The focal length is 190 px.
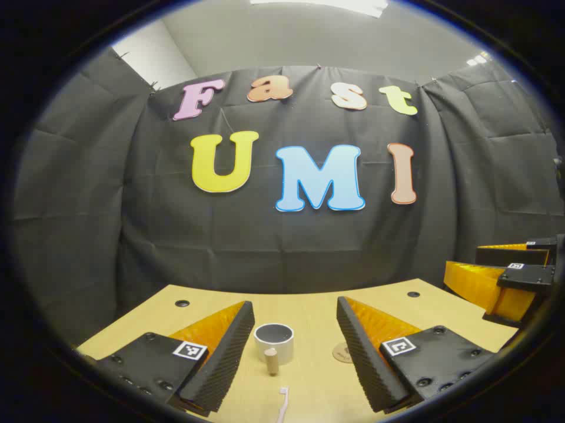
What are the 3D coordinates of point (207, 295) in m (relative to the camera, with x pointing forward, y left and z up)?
(0.681, 0.322, -0.399)

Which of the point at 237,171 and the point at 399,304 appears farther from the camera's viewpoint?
the point at 237,171

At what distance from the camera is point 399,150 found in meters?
0.789

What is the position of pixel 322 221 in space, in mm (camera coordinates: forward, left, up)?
(841, -183, -53)

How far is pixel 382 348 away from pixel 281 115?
3.459ft

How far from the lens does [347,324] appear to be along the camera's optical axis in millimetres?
98

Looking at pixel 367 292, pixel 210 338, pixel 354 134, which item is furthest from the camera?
pixel 354 134

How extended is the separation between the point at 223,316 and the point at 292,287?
78.5 cm

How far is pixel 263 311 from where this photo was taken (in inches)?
22.89

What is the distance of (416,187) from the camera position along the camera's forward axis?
802mm

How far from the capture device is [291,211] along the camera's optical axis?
0.846 m

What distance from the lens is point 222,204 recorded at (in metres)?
0.851

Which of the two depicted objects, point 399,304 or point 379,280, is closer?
point 399,304

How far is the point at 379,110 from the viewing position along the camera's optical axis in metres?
0.819

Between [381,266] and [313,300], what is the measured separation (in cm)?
40.7

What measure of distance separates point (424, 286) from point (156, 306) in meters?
1.166

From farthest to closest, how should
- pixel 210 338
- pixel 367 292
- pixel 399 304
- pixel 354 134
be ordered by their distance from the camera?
pixel 354 134
pixel 367 292
pixel 399 304
pixel 210 338

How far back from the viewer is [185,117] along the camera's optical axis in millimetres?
892

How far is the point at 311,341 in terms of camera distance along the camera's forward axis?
40.3cm

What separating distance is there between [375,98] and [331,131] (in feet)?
1.374

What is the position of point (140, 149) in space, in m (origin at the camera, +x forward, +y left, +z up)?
(0.879, 0.901, 0.454)

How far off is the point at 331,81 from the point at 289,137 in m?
0.572
